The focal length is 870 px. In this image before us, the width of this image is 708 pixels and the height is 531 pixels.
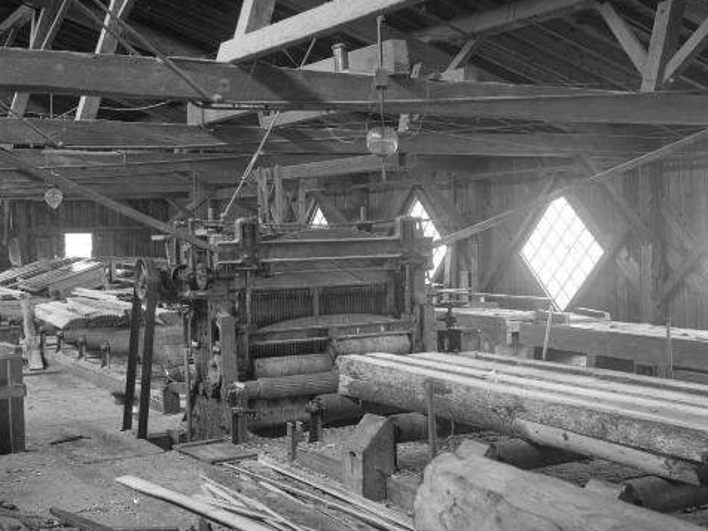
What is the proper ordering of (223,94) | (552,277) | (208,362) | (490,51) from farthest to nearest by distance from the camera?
(552,277)
(490,51)
(208,362)
(223,94)

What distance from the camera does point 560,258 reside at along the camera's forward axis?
13199 millimetres

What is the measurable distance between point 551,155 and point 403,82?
18.7 ft

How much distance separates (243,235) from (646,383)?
331 centimetres

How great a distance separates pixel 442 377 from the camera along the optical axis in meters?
4.72

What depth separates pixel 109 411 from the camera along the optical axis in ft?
29.8

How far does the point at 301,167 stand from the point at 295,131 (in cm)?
556

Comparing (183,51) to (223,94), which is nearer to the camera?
(223,94)

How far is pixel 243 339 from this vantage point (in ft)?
22.2

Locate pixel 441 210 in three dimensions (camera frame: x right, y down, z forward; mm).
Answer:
(1488, -946, 15052)

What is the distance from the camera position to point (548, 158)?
13.0m

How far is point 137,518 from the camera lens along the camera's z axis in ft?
16.4

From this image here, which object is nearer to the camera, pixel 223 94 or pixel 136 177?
pixel 223 94

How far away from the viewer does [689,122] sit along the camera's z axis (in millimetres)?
7145

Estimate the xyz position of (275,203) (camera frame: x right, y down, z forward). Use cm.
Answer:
(-84, -67, 934)

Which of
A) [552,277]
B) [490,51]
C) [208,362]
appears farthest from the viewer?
[552,277]

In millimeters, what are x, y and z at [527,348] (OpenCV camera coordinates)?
(1837, 882, 9430)

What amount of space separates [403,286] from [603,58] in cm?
293

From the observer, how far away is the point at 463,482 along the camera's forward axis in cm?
346

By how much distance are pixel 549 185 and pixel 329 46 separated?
538cm

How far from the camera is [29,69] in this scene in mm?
5301

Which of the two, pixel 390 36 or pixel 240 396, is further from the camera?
pixel 390 36

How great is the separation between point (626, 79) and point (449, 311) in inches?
111
